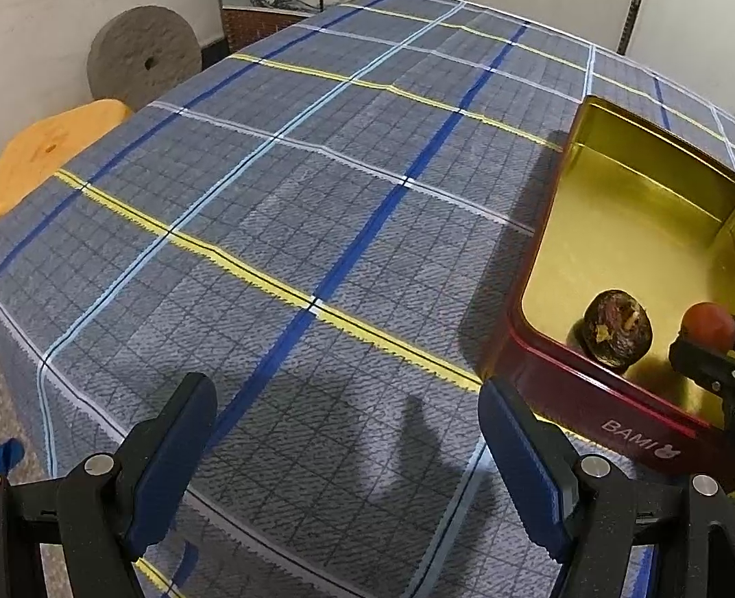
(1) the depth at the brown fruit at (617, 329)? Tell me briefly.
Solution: Roughly 179 mm from the viewpoint.
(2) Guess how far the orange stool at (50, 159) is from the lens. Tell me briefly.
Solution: Its depth is about 519 mm.
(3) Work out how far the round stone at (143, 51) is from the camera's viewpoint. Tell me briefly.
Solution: Approximately 1124 mm.
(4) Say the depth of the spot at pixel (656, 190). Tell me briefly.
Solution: The camera is 276 mm from the spot at pixel (656, 190).
